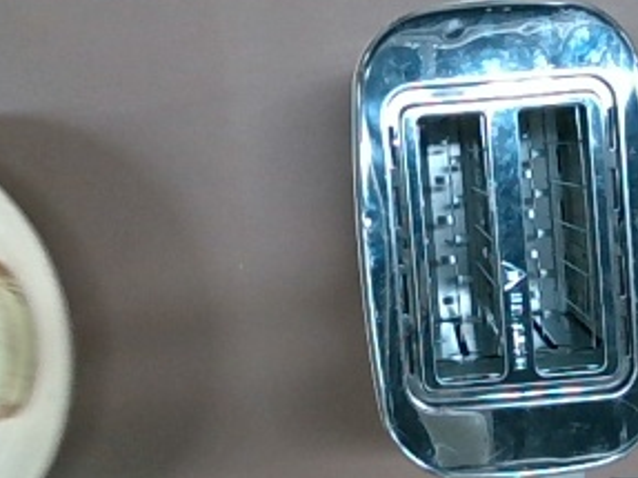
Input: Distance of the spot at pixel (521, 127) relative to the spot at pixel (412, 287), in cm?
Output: 12.1 cm
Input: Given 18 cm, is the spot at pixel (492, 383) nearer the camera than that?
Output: No
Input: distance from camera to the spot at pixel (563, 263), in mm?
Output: 512 mm
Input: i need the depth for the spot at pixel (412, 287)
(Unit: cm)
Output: 43.7 cm
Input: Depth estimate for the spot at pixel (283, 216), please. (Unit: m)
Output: 0.628 m
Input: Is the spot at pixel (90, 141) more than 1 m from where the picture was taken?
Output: No
